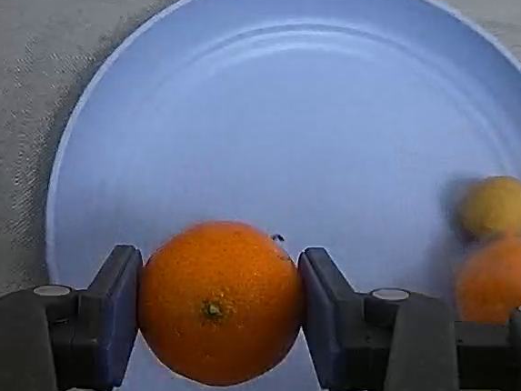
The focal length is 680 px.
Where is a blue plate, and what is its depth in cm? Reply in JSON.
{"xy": [322, 109], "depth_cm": 25.0}
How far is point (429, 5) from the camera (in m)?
0.255
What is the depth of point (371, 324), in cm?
10.3
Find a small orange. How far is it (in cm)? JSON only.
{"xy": [221, 294], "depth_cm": 12.4}
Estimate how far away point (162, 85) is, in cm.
24.0
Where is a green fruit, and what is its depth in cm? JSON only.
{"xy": [498, 204], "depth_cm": 22.7}
